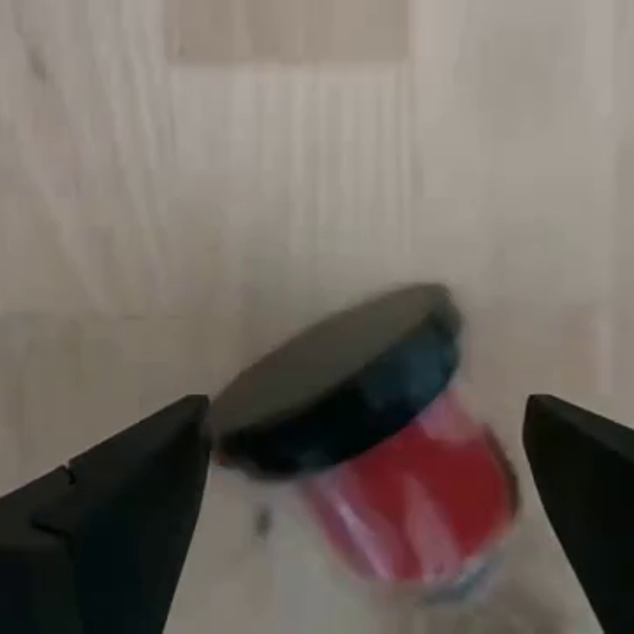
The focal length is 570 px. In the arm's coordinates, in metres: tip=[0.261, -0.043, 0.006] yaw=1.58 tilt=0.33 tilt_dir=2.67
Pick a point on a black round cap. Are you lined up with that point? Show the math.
Black round cap: pixel (330, 395)
Spot straight below the gripper: (366, 415)
Error right in the image ~ -0.012 m
Error up in the image ~ 0.008 m
Image right, in the arm's axes = (cos(yaw), sin(yaw)) = (cos(1.58), sin(1.58)) = (-0.009, 1.000)
Image up, in the arm's axes = (-sin(yaw), cos(yaw)) = (-1.000, -0.009)
Move = error right * image right + error up * image up = -0.012 * (-0.009, 1.000) + 0.008 * (-1.000, -0.009) = (-0.008, -0.012) m
Target = tip + move = (0.261, -0.043) + (-0.008, -0.012) = (0.253, -0.055) m
Distance to move = sqrt((-0.008)**2 + (-0.012)**2) = 0.014 m
Lined up (within 0.02 m)? 0.014 < 0.02, so yes
